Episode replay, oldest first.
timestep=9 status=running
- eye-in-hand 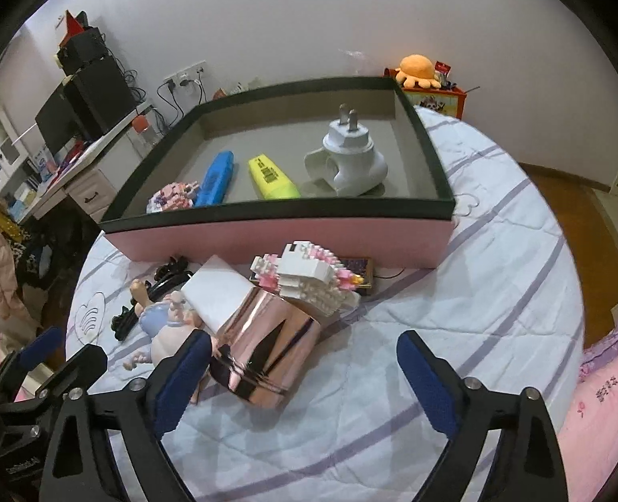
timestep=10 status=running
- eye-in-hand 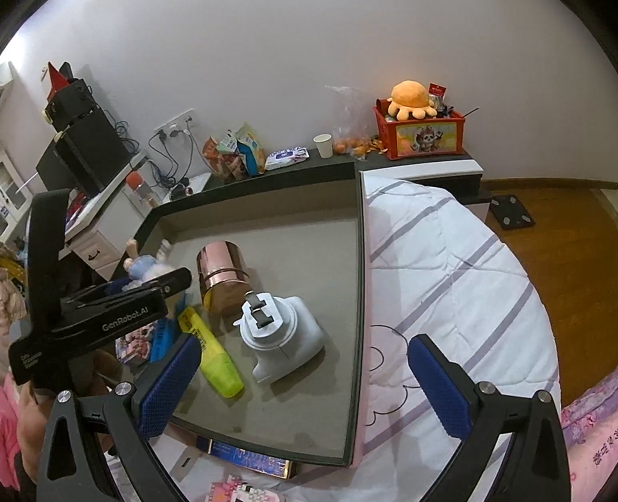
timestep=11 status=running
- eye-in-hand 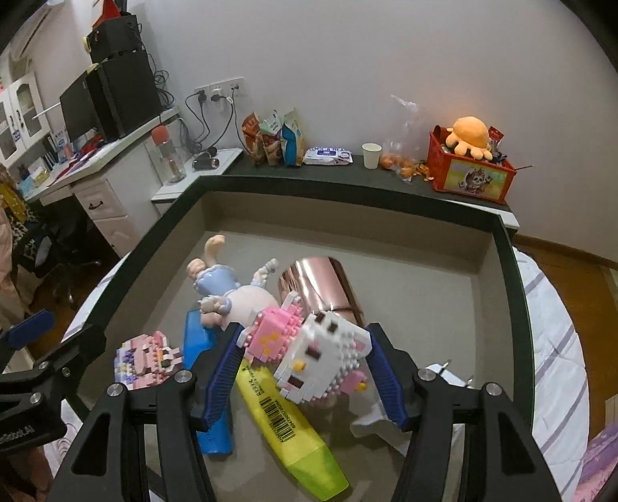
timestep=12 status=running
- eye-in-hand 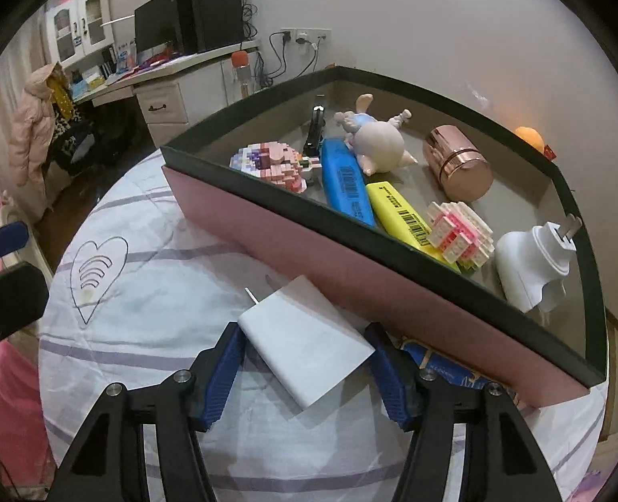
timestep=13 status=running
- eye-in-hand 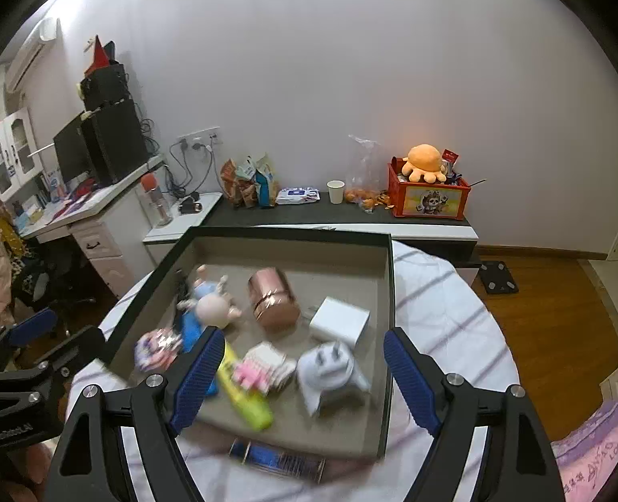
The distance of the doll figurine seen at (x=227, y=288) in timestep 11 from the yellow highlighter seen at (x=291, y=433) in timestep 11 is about 100 millimetres.
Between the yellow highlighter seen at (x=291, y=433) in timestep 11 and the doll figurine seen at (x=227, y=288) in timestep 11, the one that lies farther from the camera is the doll figurine.
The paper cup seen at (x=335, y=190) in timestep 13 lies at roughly 1059 millimetres from the camera.
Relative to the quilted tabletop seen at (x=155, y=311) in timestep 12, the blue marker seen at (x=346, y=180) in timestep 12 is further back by 40 millimetres.
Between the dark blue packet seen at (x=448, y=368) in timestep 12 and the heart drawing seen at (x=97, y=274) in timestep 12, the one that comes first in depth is the dark blue packet.
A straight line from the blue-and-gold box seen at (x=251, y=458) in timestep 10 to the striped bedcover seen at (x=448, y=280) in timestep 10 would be 202 millimetres long.
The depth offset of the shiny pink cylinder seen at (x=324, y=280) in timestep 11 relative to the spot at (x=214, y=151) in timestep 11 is -899 millimetres.
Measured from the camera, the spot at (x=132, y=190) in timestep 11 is 781 millimetres away.
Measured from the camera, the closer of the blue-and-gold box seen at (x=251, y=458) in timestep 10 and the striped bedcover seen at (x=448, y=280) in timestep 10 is the blue-and-gold box.
